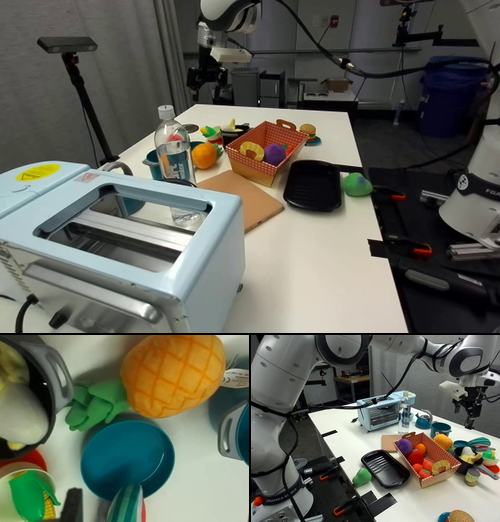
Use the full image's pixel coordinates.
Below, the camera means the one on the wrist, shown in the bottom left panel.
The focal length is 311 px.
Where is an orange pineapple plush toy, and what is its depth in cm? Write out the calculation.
Pixel: (176, 372)
Opposite edges: (125, 387), (224, 353)
Size in pixels = sqrt((224 - 125)^2 + (387 - 353)^2) = 105 px
Real size ≈ 9.3 cm
Distance = focal length * real size / size in pixels = 311 * 9.3 / 105 = 27.5 cm
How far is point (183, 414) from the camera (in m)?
0.378
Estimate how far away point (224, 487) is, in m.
0.441
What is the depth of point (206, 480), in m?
0.431
